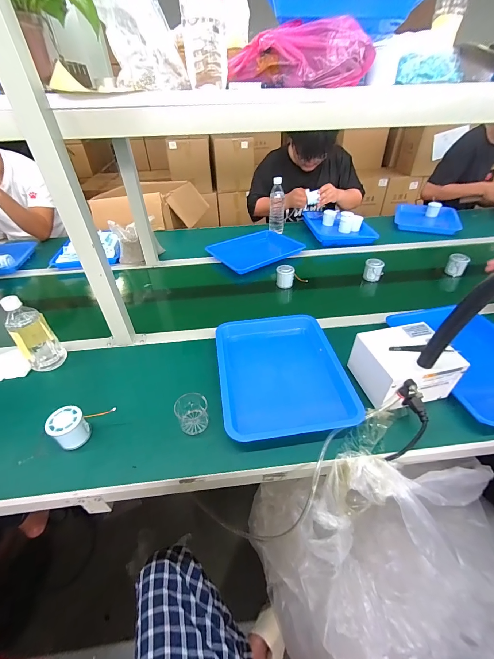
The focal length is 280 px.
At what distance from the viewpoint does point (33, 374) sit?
26.26 inches

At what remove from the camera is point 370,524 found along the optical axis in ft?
2.070

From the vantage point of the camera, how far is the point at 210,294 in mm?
1232

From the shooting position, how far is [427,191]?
1.491 metres

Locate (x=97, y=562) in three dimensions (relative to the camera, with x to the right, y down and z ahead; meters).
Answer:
(-0.508, 0.791, 0.966)

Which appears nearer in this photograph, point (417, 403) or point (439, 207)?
point (417, 403)

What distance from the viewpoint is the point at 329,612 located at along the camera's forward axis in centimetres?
45.8

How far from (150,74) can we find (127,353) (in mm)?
562

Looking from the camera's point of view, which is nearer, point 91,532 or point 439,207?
point 91,532

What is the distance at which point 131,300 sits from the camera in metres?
1.134

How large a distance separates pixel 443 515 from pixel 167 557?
1.986 feet

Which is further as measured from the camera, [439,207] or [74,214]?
[439,207]

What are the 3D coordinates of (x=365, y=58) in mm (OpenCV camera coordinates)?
(188, -433, 455)

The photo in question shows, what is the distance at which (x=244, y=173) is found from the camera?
2.520 m

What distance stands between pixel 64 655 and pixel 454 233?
200.4 cm

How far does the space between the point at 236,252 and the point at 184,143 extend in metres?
1.775

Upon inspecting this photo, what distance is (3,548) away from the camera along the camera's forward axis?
95.7 cm

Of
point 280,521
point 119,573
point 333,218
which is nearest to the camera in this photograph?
point 280,521

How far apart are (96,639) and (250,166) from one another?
9.614ft

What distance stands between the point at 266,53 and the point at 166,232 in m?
0.989

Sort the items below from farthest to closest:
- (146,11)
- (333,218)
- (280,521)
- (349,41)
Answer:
(333,218)
(280,521)
(146,11)
(349,41)

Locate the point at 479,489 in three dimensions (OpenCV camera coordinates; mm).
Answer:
(455, 312, 556)

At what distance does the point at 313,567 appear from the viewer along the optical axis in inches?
19.50
